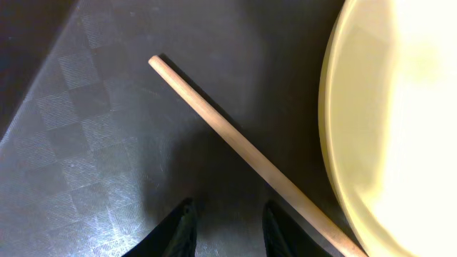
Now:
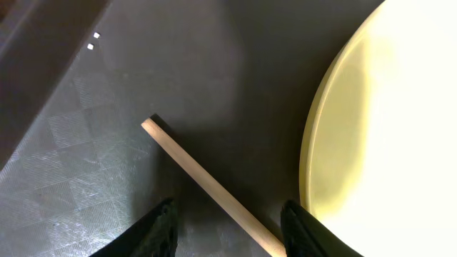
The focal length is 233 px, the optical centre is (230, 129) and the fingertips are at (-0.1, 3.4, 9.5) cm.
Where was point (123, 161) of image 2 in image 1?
[134, 102]
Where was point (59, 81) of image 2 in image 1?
[67, 19]
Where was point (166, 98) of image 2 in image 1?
[175, 37]
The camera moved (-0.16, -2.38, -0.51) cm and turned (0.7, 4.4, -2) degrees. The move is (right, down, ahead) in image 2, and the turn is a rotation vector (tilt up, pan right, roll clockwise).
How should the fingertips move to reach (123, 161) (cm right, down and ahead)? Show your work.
In image 1: (134, 102)
Lens distortion: small
Without the rotation = (134, 102) rotated by (-0.7, -4.4, 2) degrees = (114, 100)
Disparity in y = 100 - 161 = -61 px
Pixels from centre = 100 - 129 = -29 px
Depth = (focal length * move down - pixels from centre * move ahead) / disparity = (233 * (-2.38) - (-29) * (-0.51)) / (-61) = (-554.54 - 14.79) / (-61) = -569.33 / (-61) = 9.3 cm
Right of the camera = (x - centre x) * depth / focal length = (123 - 230) * 9.3 / 233 = -4.3 cm
Down from the camera = (y - centre y) * depth / focal length = (161 - 129) * 9.3 / 233 = 1.3 cm
From the fingertips = (right, down, depth) - fingertips = (-4.3, 1.3, 9.3) - (-0.1, 3.4, 9.5) = (-4.2, -2.1, -0.2) cm
Between the fingers? no
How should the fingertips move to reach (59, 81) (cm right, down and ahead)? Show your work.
In image 1: (67, 19)
Lens distortion: small
Without the rotation = (67, 19) rotated by (-0.7, -4.4, 2) degrees = (44, 10)
Disparity in y = 10 - 81 = -71 px
Pixels from centre = 10 - 129 = -119 px
Depth = (focal length * move down - pixels from centre * move ahead) / disparity = (233 * (-2.38) - (-119) * (-0.51)) / (-71) = (-554.54 - 60.69) / (-71) = -615.23 / (-71) = 8.7 cm
Right of the camera = (x - centre x) * depth / focal length = (59 - 230) * 8.7 / 233 = -6.4 cm
Down from the camera = (y - centre y) * depth / focal length = (81 - 129) * 8.7 / 233 = -1.8 cm
From the fingertips = (right, down, depth) - fingertips = (-6.4, -1.8, 8.7) - (-0.1, 3.4, 9.5) = (-6.3, -5.2, -0.8) cm
Between the fingers? no
